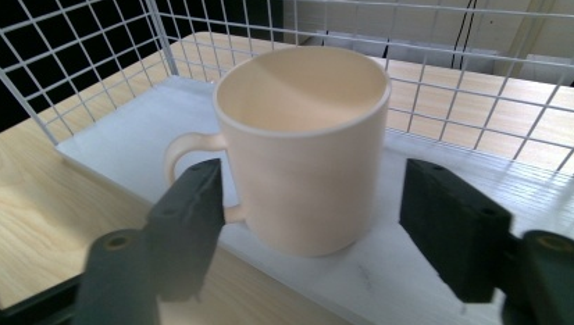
> How much distance lies between the cream mug at pixel (305, 161) and the spot at pixel (280, 150), point to point? Answer "null" if you can't see it.
~11 mm.
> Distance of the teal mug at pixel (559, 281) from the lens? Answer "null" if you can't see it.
null
> Range to the spot at pixel (331, 277)?
~164 mm.
